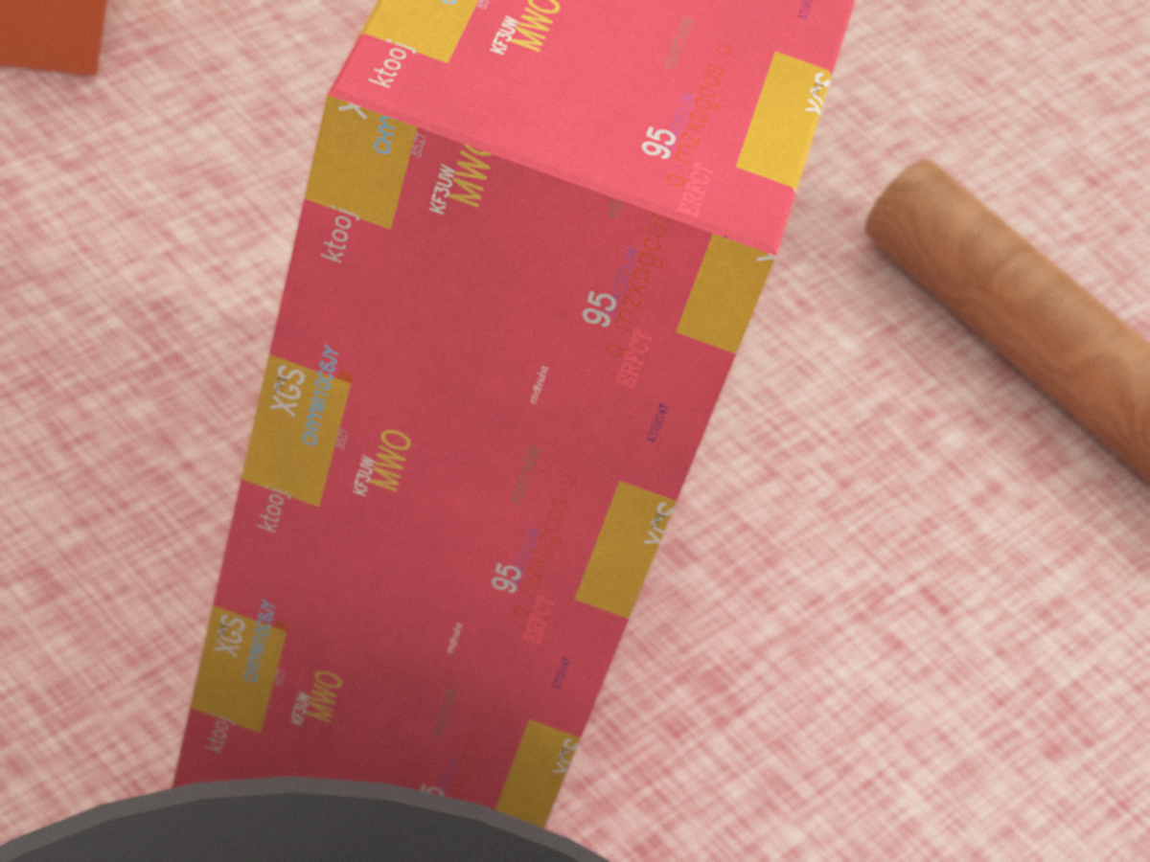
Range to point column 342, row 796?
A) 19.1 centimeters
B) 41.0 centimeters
B)
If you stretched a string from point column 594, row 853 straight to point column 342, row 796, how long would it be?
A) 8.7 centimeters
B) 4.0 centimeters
B)
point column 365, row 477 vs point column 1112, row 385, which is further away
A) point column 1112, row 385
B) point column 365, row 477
A)
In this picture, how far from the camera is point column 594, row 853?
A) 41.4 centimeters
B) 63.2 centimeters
A)
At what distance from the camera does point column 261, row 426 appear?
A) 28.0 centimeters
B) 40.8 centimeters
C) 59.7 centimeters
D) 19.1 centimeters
B)
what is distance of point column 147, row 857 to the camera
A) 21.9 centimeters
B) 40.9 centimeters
B)
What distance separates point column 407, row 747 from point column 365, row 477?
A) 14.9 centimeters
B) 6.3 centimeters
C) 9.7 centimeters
B)
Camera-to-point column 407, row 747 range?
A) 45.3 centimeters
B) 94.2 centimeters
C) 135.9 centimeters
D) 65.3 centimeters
A)
